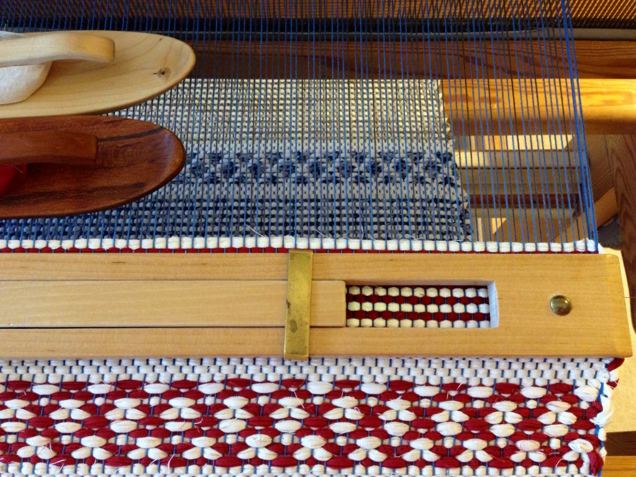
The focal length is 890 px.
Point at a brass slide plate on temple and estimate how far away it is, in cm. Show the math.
Location: (297, 305)
Edges: (295, 359), (301, 250)
Size in pixels = √((301 − 295)² + (359 − 250)²) = 109 px
True size ≈ 4.5 cm
Depth = focal length × true size ÷ size in pixels = 890 × 4.5 ÷ 109 = 36.7 cm
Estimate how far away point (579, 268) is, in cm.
38.0
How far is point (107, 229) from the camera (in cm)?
42.8
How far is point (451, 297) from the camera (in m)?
0.385
